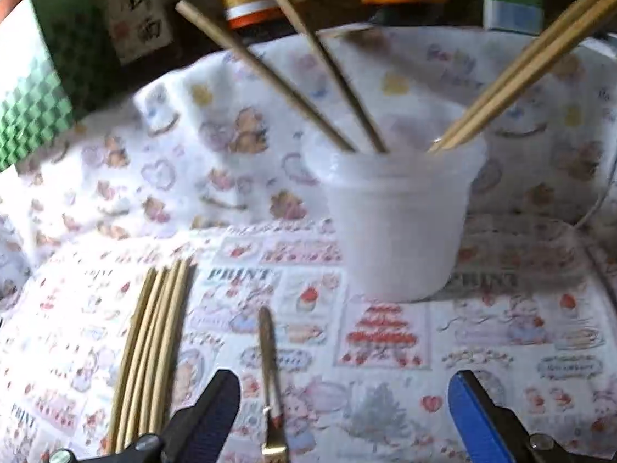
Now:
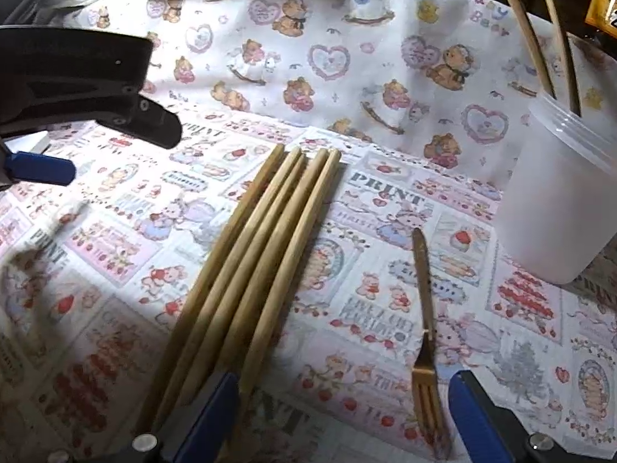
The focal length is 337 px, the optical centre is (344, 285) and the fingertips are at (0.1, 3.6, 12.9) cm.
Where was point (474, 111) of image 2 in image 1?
[291, 160]
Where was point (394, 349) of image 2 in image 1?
[250, 433]
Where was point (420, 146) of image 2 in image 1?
[266, 212]
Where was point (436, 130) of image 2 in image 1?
[270, 192]
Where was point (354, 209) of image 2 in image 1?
[211, 310]
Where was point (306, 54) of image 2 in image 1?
[142, 176]
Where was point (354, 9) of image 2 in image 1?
[151, 124]
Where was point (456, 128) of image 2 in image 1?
[285, 182]
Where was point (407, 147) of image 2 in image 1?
[257, 217]
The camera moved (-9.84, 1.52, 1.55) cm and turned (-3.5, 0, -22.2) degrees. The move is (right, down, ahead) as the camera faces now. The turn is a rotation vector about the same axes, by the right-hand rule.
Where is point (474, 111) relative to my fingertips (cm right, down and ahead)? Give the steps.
Same point in image 1: (291, 160)
Lens distortion: too large to triangulate
Depth: about 21.7 cm
Right of the camera: about 9.8 cm
Down from the camera: about -13.1 cm
From the fingertips = (right, down, depth) - fingertips = (9.8, -13.1, 21.7) - (0.1, 3.6, 12.9) = (9.7, -16.7, 8.8) cm
If I closed now, would that point be between the fingertips? no
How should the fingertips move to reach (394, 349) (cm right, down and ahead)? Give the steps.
Same point in image 1: (250, 433)
Lens distortion: too large to triangulate
Depth: about 15.2 cm
Right of the camera = (x - centre x) * depth / focal length = (394 - 344) * 15.2 / 337 = 2.3 cm
Down from the camera = (y - centre y) * depth / focal length = (349 - 285) * 15.2 / 337 = 2.9 cm
From the fingertips = (right, down, depth) - fingertips = (2.3, 2.9, 15.2) - (0.1, 3.6, 12.9) = (2.2, -0.7, 2.3) cm
If I closed now, would that point be between the fingertips? no
